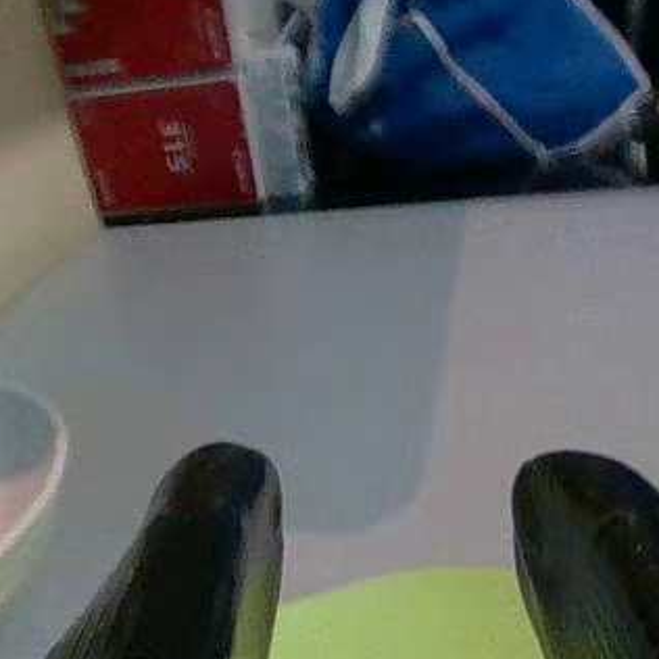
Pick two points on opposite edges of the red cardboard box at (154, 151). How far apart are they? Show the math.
Actual size ≈ 14.1 cm
Endpoints: (83, 159), (247, 141)
Size in pixels = sqrt((247 - 83)^2 + (159 - 141)^2) = 165 px
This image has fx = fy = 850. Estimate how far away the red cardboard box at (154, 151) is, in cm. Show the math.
Depth = focal length * actual size / size in pixels = 850 * 14.1 / 165 = 72.6 cm
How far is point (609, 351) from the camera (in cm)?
38.6
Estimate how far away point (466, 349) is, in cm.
40.7
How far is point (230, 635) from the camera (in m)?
0.065
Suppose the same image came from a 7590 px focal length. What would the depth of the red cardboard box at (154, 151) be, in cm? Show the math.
Depth = focal length * actual size / size in pixels = 7590 * 14.1 / 165 = 648.6 cm
